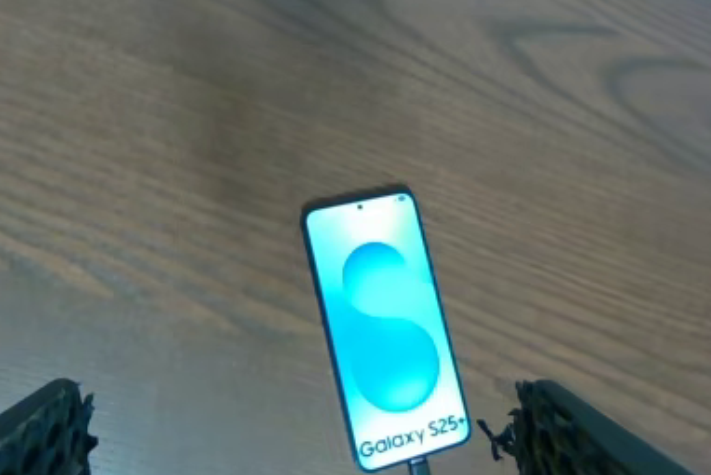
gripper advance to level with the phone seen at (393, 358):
21.2 cm
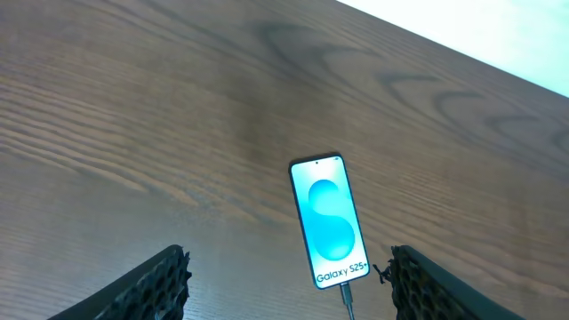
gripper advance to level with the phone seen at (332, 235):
21.2 cm
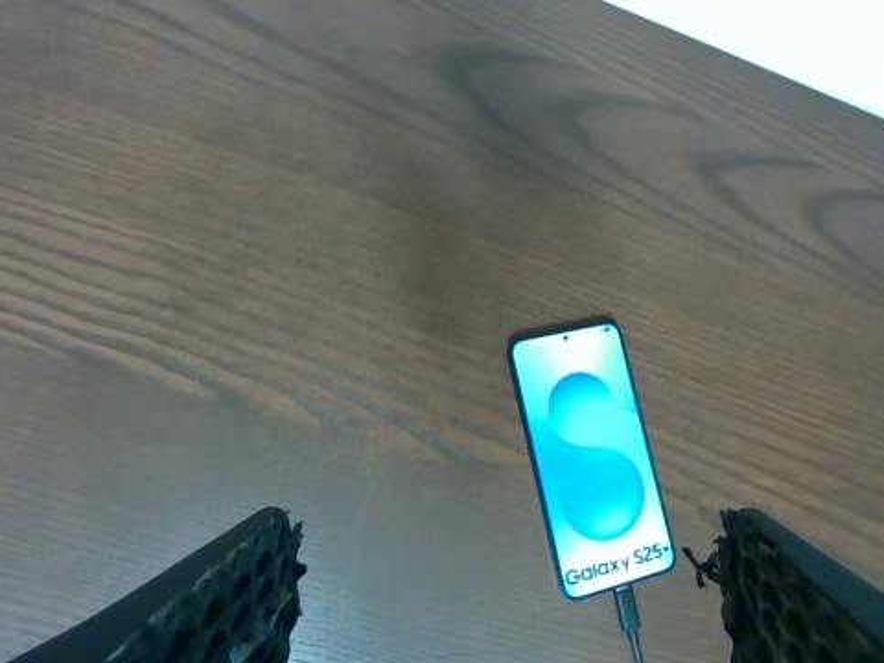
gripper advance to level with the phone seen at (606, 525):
20.0 cm
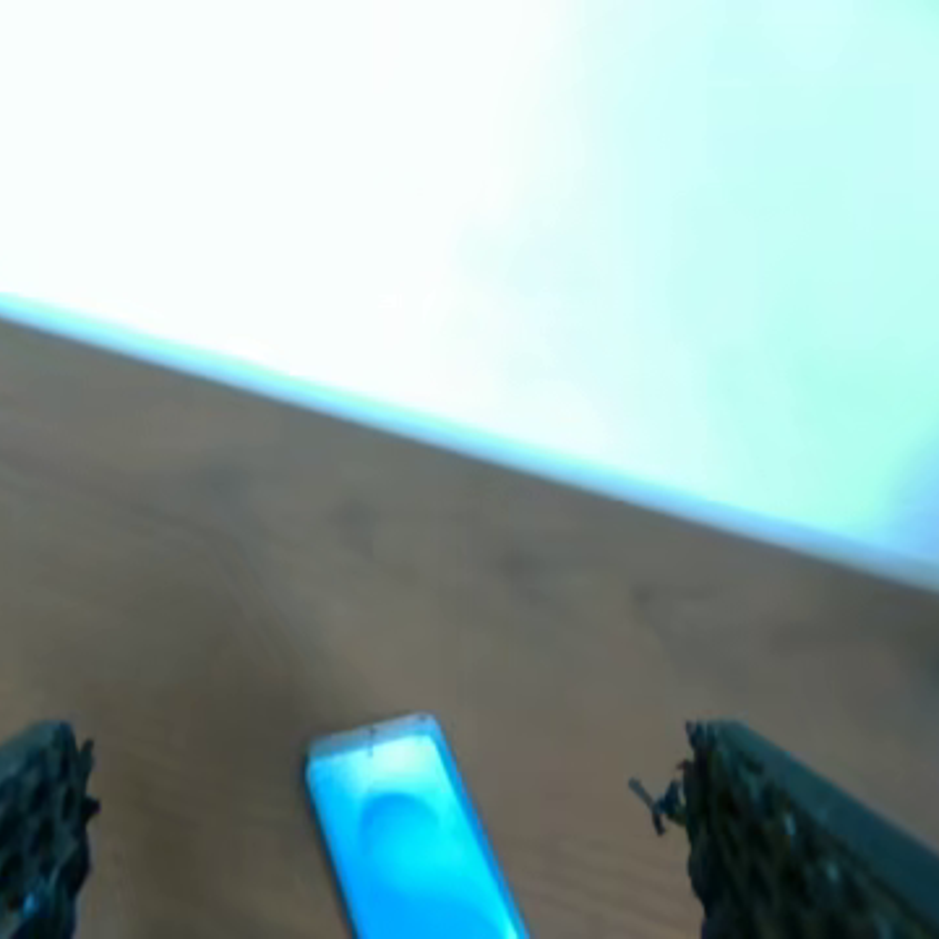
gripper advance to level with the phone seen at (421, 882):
18.6 cm
